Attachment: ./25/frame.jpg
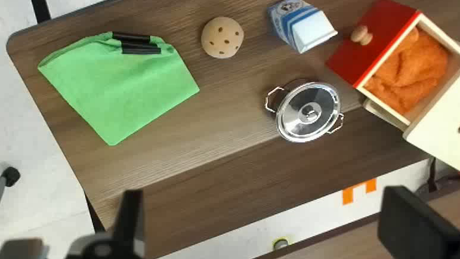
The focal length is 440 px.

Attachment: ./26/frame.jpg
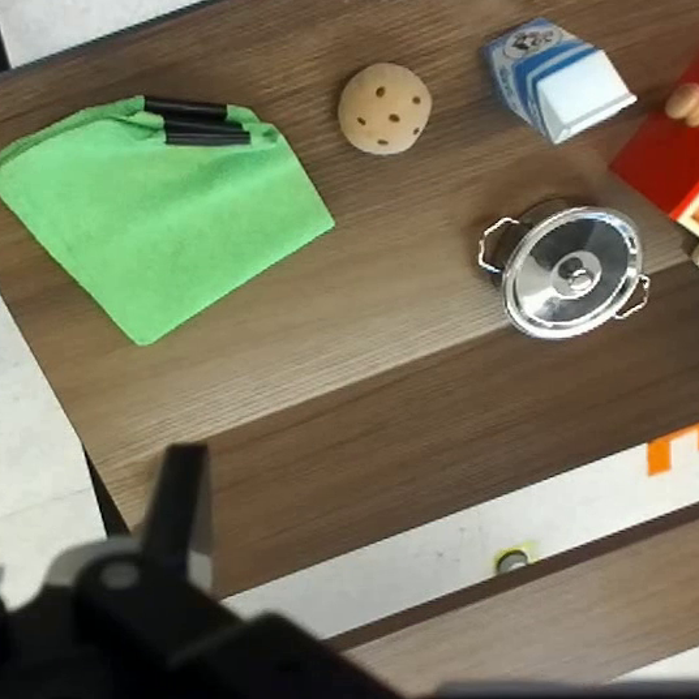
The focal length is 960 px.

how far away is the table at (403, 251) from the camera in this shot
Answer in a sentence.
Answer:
The table at (403, 251) sits 0.629 m from the camera.
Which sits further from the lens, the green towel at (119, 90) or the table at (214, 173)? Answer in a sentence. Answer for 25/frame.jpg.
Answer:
Ranking the table at (214, 173) and the green towel at (119, 90) by depth, the farther comes out as the table.
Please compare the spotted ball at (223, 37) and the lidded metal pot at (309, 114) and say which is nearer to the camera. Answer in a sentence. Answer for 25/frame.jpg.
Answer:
Between the spotted ball at (223, 37) and the lidded metal pot at (309, 114), the one more in the foreground is the spotted ball.
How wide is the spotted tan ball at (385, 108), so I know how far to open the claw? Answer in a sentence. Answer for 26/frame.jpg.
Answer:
The spotted tan ball at (385, 108) measures 0.050 m across.
